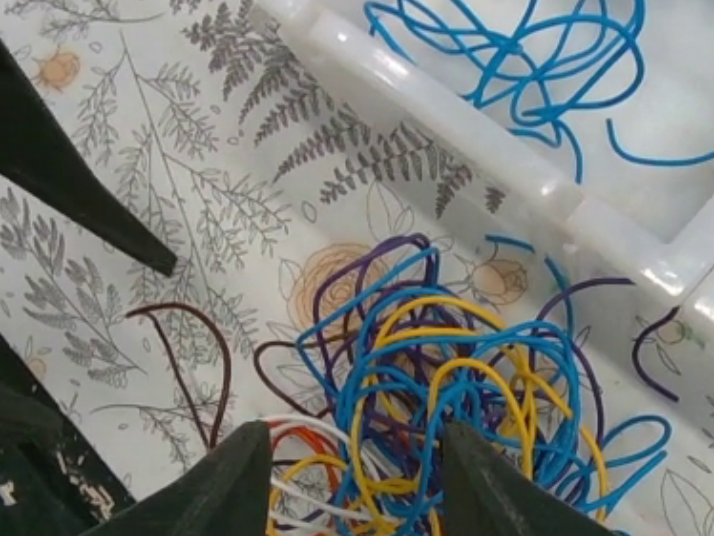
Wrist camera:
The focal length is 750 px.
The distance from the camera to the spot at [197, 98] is 0.316 meters.
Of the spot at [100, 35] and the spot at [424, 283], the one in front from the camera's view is the spot at [424, 283].
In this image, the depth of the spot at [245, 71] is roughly 0.312 meters.
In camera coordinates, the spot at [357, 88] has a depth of 0.221 meters.
